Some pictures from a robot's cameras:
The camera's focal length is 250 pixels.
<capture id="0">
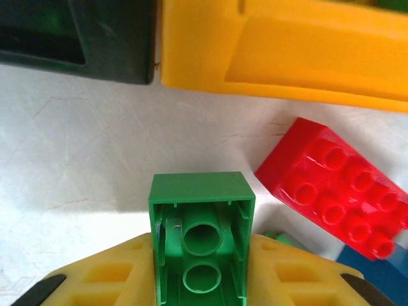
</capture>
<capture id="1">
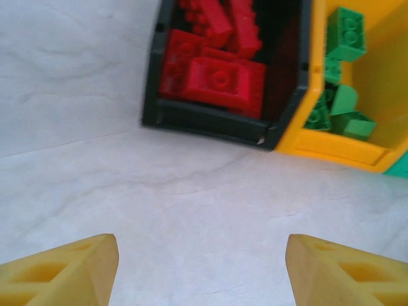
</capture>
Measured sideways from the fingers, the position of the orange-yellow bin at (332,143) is 5 inches right.
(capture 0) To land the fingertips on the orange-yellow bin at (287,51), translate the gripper 1 inch right, 3 inches up and 0 inches back.
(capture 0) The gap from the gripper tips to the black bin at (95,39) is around 3 inches.
